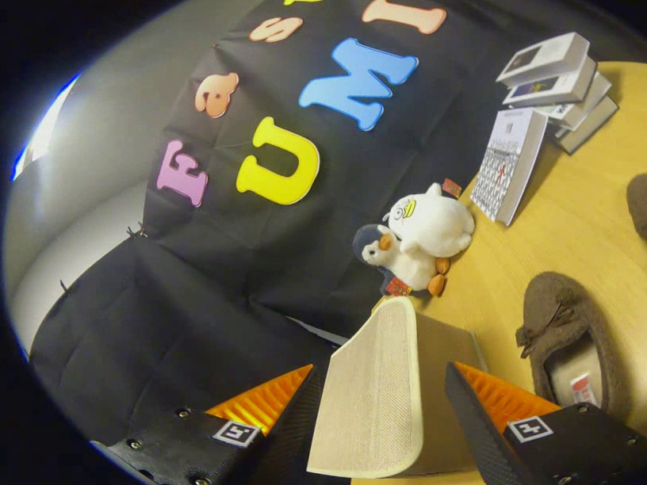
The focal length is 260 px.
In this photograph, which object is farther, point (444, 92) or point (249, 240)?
point (249, 240)

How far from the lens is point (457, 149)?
703 millimetres

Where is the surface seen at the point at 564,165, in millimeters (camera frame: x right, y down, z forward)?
(386, -170, 278)

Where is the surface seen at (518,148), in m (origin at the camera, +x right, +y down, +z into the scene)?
(0.316, -0.200, 0.327)

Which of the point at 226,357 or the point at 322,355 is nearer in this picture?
the point at 226,357

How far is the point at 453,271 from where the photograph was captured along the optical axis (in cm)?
50.7

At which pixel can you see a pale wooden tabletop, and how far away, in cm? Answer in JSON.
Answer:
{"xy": [605, 233], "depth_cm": 17.1}

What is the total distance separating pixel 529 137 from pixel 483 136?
43.4 centimetres

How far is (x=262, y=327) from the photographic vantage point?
1056mm

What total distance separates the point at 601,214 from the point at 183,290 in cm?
133.2

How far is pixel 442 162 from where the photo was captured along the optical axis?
738mm

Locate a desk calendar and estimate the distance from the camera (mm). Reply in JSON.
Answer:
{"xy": [511, 166], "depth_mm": 347}

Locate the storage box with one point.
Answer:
[375, 391]

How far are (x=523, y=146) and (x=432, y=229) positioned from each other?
27.0 cm

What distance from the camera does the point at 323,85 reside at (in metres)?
0.743

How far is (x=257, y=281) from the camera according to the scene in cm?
114.6

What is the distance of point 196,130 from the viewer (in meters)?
0.954

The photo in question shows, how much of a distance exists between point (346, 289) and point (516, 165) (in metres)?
0.854

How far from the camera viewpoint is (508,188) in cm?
35.3

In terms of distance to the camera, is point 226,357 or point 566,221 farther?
point 226,357
